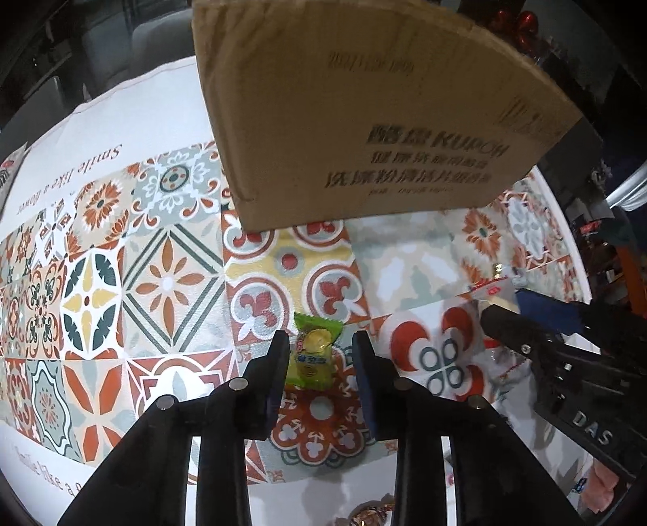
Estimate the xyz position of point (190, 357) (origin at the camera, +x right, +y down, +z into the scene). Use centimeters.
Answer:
(-8.6, 5.4, 14.2)

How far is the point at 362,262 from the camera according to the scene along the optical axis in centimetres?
17.6

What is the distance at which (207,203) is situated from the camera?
179 millimetres

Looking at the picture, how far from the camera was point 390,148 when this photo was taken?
0.359ft

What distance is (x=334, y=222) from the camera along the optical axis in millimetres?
184

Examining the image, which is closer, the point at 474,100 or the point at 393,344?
the point at 474,100

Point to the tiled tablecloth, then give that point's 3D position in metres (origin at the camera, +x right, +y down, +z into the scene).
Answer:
(162, 283), at (-0.115, 0.006, 0.155)

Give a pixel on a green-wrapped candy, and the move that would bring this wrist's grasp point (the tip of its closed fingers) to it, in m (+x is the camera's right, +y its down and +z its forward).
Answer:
(313, 356), offset (-0.004, 0.013, 0.010)

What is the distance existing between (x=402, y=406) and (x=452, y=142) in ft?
0.425

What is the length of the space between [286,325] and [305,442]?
7.9 centimetres

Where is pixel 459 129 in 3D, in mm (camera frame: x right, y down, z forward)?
(72, -75, 97)

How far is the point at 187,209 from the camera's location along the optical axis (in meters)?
0.175

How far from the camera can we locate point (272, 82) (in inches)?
2.50

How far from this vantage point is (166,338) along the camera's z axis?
143 mm

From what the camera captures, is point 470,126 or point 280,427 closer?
point 470,126

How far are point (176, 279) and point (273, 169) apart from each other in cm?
10.7

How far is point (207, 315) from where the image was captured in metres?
0.152

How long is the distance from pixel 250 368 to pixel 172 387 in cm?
9.1
